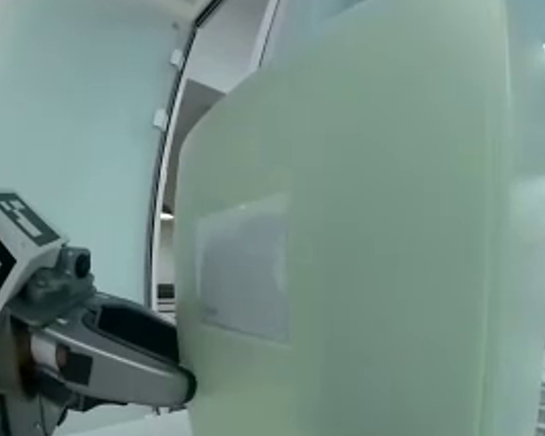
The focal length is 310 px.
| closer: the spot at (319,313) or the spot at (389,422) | the spot at (389,422) |
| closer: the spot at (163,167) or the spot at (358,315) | the spot at (358,315) |
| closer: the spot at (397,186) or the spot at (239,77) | the spot at (397,186) |
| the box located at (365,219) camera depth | 9.0 centimeters |
